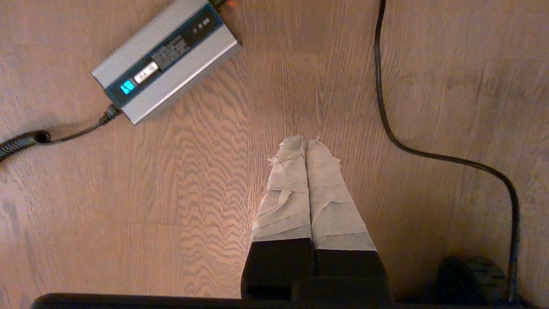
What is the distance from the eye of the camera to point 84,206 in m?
0.554

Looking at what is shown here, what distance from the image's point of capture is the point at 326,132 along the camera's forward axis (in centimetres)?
50.5

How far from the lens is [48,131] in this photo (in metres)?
0.519

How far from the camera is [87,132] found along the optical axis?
19.07 inches

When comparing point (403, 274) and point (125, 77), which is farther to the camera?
point (403, 274)

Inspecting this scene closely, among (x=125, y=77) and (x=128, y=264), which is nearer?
(x=125, y=77)

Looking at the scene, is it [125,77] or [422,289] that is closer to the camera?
[125,77]

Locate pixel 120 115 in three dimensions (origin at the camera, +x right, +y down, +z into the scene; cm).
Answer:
(-28.2, -7.7, 50.6)

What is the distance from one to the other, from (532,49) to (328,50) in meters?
0.340

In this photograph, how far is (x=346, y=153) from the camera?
51.3cm

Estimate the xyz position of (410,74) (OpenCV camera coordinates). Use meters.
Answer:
(0.233, -0.142, 0.477)

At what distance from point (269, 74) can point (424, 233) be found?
0.434 metres

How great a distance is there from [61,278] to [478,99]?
0.901 m

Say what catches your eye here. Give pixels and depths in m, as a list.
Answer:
- grey power brick (165,60): 0.429 m

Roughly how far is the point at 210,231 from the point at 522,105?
0.618 m

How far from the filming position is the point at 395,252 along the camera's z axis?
56.6 centimetres

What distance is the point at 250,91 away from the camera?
1.606 ft

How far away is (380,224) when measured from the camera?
55.0cm
